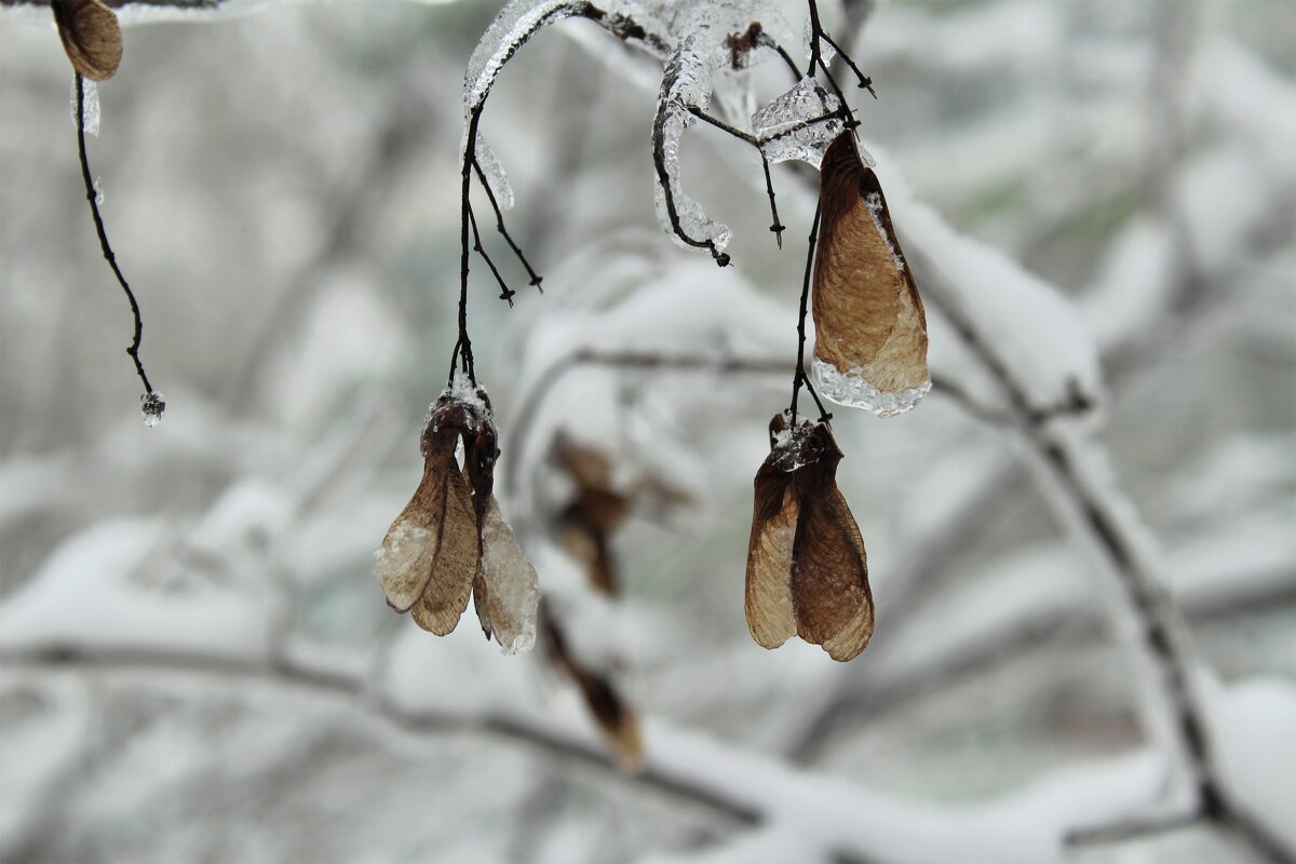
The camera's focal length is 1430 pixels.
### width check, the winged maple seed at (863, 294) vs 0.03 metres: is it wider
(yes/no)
No

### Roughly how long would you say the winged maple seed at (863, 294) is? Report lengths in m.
Roughly 0.031 metres

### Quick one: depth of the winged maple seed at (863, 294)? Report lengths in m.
Roughly 0.156 metres

